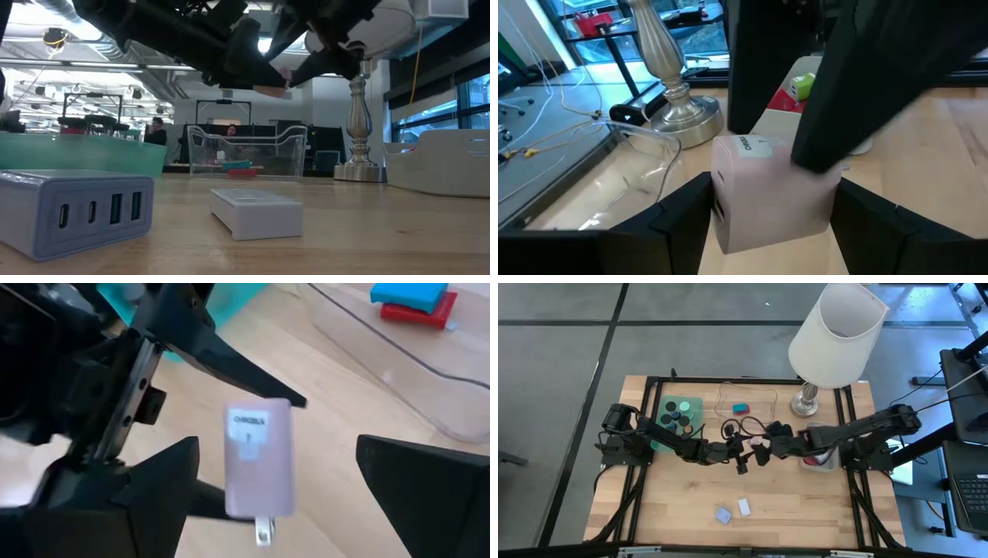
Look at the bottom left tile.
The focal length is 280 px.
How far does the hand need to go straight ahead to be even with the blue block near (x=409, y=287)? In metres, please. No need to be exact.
0.20
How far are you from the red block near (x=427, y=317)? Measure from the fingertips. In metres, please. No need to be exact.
0.25
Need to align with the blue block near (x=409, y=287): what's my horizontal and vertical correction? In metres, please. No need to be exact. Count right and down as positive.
[+0.14, -0.06]
